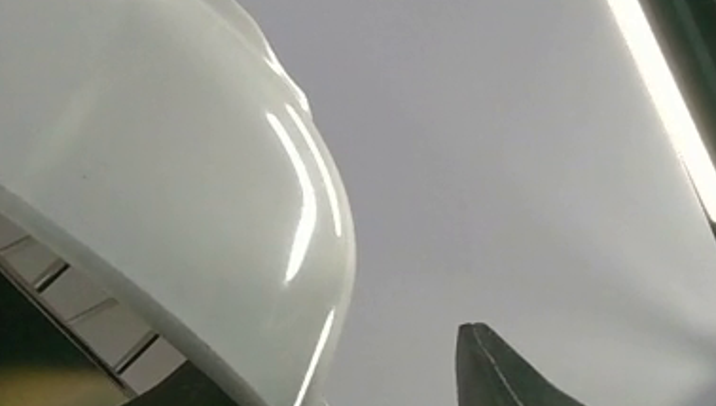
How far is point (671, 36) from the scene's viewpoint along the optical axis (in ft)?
8.115

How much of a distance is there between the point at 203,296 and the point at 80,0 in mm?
40

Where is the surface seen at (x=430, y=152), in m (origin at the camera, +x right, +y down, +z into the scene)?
(0.073, -0.050, 0.816)

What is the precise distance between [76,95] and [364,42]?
70.6 centimetres

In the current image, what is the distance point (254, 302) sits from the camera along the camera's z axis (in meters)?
0.106

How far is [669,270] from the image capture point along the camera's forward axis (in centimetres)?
92.2

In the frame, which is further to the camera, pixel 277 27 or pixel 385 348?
pixel 385 348

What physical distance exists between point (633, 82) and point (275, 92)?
2.765 ft

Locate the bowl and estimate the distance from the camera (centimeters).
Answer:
[74, 141], 9.4 centimeters

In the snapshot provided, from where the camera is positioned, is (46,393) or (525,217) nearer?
(46,393)

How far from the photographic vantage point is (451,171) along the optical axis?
82.5cm

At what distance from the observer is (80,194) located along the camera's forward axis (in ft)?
0.301

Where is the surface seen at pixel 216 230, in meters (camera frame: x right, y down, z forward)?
(-0.018, 0.004, 0.104)

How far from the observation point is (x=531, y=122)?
85.2 centimetres

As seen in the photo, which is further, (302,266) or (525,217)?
(525,217)

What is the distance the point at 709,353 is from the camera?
3.107 ft

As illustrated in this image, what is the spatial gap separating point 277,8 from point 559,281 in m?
0.410

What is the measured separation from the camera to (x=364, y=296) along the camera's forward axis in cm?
80.0
